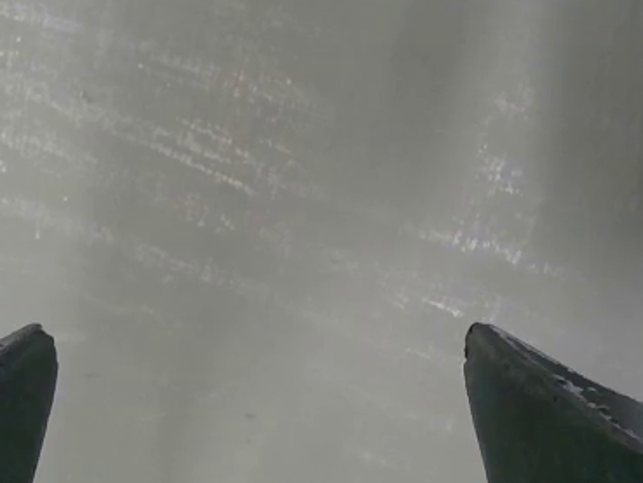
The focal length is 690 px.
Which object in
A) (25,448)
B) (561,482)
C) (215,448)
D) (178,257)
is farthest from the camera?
(215,448)

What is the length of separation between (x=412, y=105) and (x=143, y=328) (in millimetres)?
161

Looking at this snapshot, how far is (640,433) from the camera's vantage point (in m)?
0.092

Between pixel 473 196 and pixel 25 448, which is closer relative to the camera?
pixel 25 448

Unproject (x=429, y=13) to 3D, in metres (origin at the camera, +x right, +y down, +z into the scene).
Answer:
(0.042, -0.090, 0.273)

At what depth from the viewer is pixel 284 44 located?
28.2 cm

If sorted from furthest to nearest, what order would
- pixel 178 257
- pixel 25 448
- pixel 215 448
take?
pixel 215 448, pixel 178 257, pixel 25 448

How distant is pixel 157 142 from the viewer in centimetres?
29.8

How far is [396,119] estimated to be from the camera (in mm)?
284

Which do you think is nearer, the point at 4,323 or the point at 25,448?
the point at 25,448

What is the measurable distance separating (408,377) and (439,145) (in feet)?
0.345

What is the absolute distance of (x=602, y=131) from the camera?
27.7 centimetres

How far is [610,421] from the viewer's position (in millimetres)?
96

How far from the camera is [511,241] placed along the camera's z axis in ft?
0.957

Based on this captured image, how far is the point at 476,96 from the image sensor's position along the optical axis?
279 millimetres

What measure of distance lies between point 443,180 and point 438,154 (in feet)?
0.037

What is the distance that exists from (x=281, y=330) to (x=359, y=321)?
3.6 centimetres

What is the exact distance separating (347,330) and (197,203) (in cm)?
8.8

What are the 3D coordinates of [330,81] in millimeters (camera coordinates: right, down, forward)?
(3, -66, 283)

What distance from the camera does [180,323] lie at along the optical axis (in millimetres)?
319

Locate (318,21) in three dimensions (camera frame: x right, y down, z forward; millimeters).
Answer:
(-2, -89, 278)

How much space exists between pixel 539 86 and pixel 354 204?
8.7cm

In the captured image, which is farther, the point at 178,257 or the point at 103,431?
the point at 103,431
